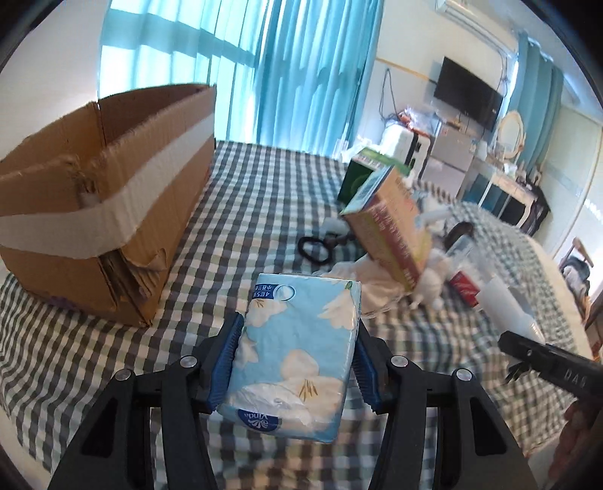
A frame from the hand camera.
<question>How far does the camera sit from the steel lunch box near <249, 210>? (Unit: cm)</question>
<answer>Can't see any steel lunch box.</answer>
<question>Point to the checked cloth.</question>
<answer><263, 188></answer>
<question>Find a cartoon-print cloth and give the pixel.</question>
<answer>Cartoon-print cloth not found.</answer>
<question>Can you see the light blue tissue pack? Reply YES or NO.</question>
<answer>YES.</answer>
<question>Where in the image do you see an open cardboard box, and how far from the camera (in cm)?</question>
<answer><109, 210>, 8.2 cm</answer>
